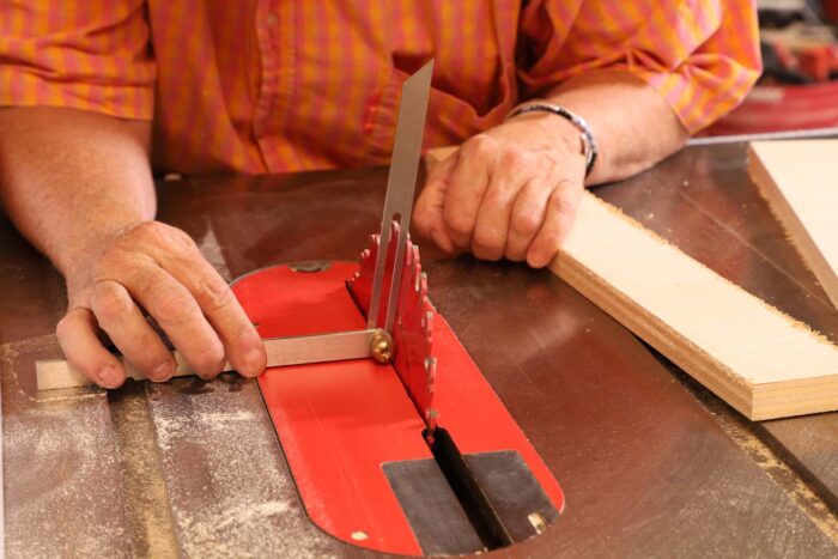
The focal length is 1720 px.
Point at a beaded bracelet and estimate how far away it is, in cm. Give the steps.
Location: (574, 120)
Edge pixels: (527, 103), (597, 151)
Size in the image = √((597 - 527)² + (151 - 103)²) = 85 px
True size ≈ 6.2 cm
Distance from the camera = focal length · true size / size in the image = 1720 · 6.2 / 85 = 125.5 cm
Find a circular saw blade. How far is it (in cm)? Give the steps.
Location: (407, 320)
Edge pixels: (376, 236), (431, 430)
Size in the image = √((431 - 376)² + (430 - 236)²) = 202 px
True size ≈ 11.3 cm
Distance from the camera = focal length · true size / size in the image = 1720 · 11.3 / 202 = 96.2 cm
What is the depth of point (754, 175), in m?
1.28
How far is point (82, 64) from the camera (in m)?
1.22
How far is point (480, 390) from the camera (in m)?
0.97
